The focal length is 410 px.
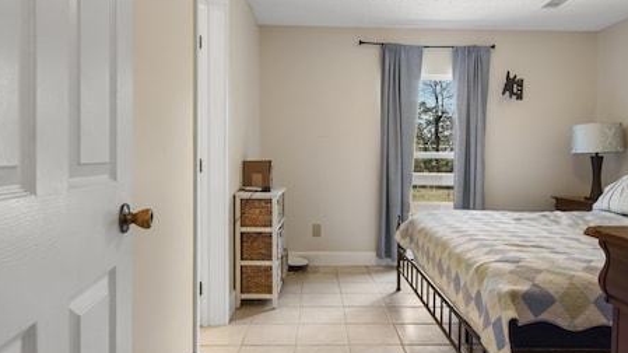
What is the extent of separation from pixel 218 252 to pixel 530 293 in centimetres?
193

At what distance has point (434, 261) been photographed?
93.2 inches

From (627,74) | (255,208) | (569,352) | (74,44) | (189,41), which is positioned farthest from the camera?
(627,74)

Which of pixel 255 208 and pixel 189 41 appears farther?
pixel 255 208

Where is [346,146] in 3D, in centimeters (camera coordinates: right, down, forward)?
(34, -32, 421)

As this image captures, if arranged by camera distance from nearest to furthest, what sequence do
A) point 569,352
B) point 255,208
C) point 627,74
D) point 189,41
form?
point 569,352, point 189,41, point 255,208, point 627,74

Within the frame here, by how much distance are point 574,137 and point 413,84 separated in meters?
1.62

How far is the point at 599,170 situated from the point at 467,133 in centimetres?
123

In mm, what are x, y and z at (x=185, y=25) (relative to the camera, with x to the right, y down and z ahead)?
(-605, -711, 1905)

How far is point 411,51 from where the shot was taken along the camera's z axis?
161 inches

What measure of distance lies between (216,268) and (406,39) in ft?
9.56

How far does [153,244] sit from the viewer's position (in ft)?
5.22

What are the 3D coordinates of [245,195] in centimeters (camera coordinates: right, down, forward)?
(-50, 13, 304)

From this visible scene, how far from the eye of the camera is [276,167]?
4.24 meters

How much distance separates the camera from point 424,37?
415cm

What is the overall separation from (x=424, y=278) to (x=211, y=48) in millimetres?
2027

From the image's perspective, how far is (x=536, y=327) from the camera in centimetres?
160

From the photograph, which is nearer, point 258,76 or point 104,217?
point 104,217

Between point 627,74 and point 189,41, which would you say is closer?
point 189,41

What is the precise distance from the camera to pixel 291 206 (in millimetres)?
4249

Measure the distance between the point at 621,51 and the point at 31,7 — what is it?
15.6ft

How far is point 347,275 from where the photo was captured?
3966 mm

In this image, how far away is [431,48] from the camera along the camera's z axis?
4159mm
